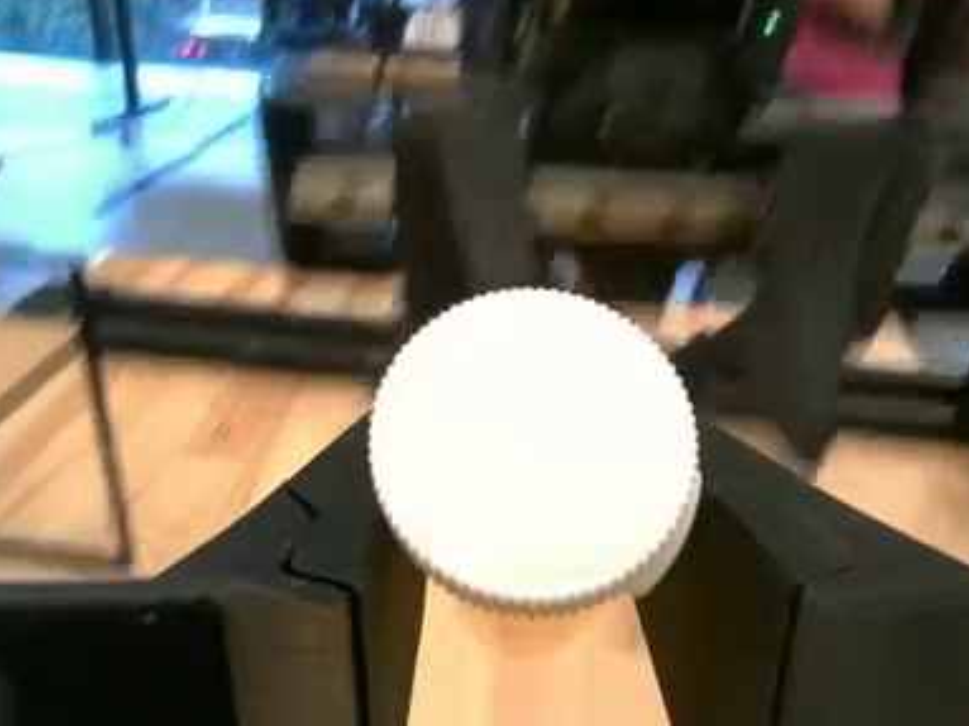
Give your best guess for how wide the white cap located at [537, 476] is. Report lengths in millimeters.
That'd be about 24 millimeters.
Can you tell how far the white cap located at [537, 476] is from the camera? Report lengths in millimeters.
Approximately 60 millimeters.
